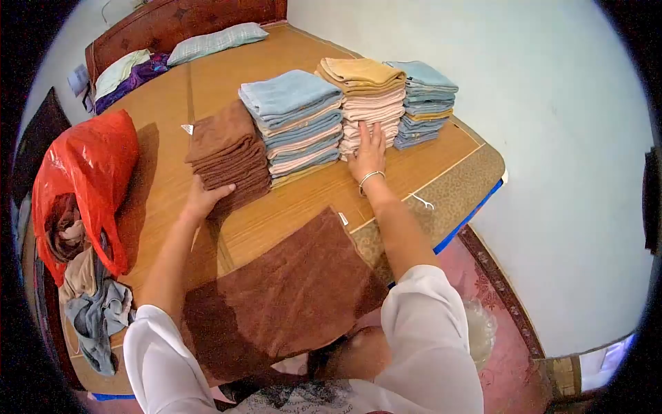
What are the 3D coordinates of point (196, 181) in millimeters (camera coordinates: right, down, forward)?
(-266, -37, 337)

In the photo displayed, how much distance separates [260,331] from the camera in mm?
308

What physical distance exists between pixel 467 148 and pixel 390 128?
31.1 cm

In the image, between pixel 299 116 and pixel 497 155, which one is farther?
pixel 497 155

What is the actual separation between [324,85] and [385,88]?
13.5 cm

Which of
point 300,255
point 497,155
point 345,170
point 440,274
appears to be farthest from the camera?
point 497,155

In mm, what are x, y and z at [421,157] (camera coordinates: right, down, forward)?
(235, -121, 545)

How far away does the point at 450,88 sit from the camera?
43.5 centimetres

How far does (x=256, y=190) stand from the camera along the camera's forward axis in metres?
0.421

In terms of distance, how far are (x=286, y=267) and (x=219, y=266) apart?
0.436 feet

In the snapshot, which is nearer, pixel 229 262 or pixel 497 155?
pixel 229 262

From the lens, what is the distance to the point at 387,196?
366mm

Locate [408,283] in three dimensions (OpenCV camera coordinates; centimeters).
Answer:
(9.8, 11.3, 26.2)

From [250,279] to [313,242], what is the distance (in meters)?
0.140

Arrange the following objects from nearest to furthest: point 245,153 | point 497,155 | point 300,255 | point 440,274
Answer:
point 440,274
point 245,153
point 300,255
point 497,155

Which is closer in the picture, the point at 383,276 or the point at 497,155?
the point at 383,276

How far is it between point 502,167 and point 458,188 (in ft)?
0.871

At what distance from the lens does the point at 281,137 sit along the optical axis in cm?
37.5

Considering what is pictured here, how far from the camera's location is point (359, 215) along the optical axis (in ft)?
1.432

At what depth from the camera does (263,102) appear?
350 mm

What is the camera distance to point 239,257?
36.4 cm

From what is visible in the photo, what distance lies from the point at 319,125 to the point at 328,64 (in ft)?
0.532

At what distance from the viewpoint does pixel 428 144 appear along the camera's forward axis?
576 millimetres
